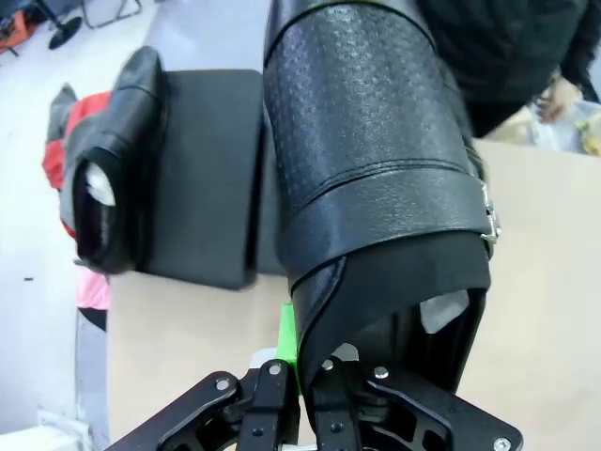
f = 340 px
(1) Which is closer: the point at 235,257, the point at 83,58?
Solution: the point at 235,257
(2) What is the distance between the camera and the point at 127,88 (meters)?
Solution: approximately 0.335 metres
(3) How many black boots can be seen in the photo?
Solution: There are two black boots.
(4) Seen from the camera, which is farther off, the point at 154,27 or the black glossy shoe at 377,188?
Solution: the point at 154,27
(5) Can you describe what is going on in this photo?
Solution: A black gripper is reaching over a light tabletop towards a black leather boot with a strap around it. A second black boot lies to the left, beside a flat dark panel. Part of a person in dark clothing is visible at the top right, and the floor is pale.
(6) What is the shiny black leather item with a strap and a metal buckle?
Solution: A boot
